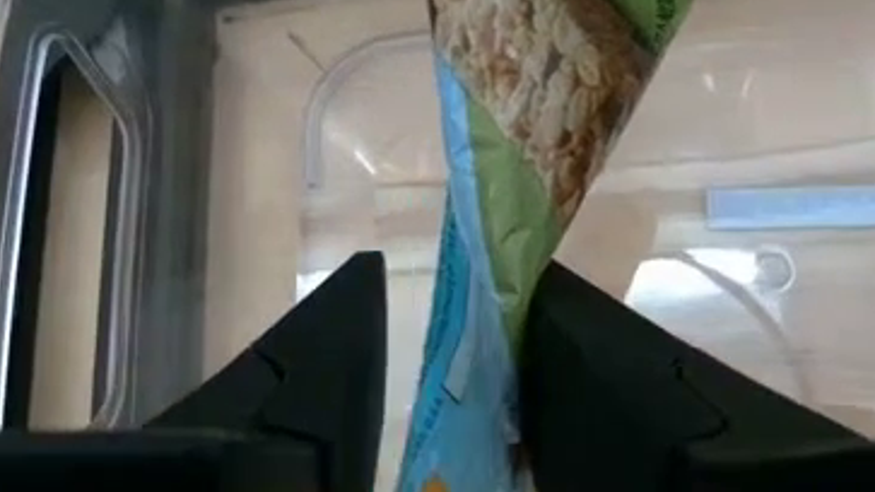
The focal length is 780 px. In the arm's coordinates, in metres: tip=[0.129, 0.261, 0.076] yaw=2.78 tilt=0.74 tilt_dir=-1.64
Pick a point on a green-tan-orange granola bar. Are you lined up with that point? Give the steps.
Green-tan-orange granola bar: pixel (550, 25)
Going straight down, the gripper lands at: (515, 353)
Error right in the picture ≈ 0.017 m
Error up in the picture ≈ 0.023 m
Picture right, in the arm's axes = (cos(yaw), sin(yaw)) = (cos(2.78), sin(2.78)) = (-0.935, 0.354)
Picture up, in the arm's axes = (-sin(yaw), cos(yaw)) = (-0.354, -0.935)
Move = error right × picture right + error up × picture up = 0.017 × (-0.935, 0.354) + 0.023 × (-0.354, -0.935) = (-0.024, -0.015) m
New position = tip + move = (0.129, 0.261) + (-0.024, -0.015) = (0.105, 0.246) m
Distance to move = √((-0.024)² + (-0.015)²) = 0.028 m
Lined up (within 0.02 m)? 0.028 ≥ 0.02, so no
